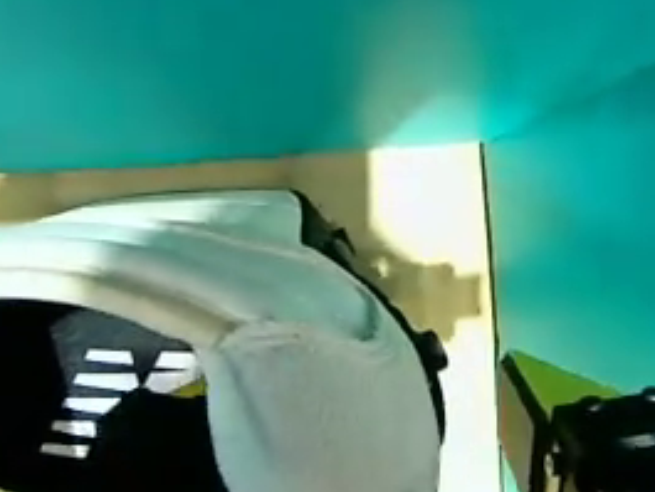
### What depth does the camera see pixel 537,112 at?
Roughly 12.5cm from the viewpoint.

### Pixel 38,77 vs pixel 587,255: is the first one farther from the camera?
no

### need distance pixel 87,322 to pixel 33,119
Roughly 5.2cm in a straight line.

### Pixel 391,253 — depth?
Approximately 17.5cm.

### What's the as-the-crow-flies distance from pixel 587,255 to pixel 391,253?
Looks like 7.1cm.

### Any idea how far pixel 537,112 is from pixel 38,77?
Around 11.5cm, point to point.

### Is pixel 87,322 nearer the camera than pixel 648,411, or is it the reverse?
Pixel 648,411 is in front.

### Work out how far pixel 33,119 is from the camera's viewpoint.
Looks like 9.3cm.

